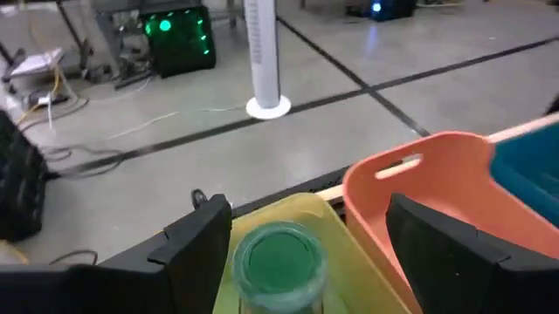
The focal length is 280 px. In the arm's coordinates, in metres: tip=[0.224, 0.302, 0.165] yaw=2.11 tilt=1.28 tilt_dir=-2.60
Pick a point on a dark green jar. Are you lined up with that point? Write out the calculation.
Dark green jar: at (279, 261)
Where the gripper would land if lowered vertically: (304, 260)
Gap right in the image ≈ -0.011 m
Gap up in the image ≈ 0.001 m
Image right, in the arm's axes = (cos(yaw), sin(yaw)) = (cos(2.11), sin(2.11)) = (-0.513, 0.858)
Image up, in the arm's axes = (-sin(yaw), cos(yaw)) = (-0.858, -0.513)
Move = gap right × image right + gap up × image up = -0.011 × (-0.513, 0.858) + 0.001 × (-0.858, -0.513) = (0.005, -0.010) m
Goal = tip + move = (0.224, 0.302) + (0.005, -0.010) = (0.229, 0.292) m
Distance to move = √(0.005² + (-0.010)²) = 0.011 m
Lined up (within 0.02 m)? 0.011 < 0.02, so yes
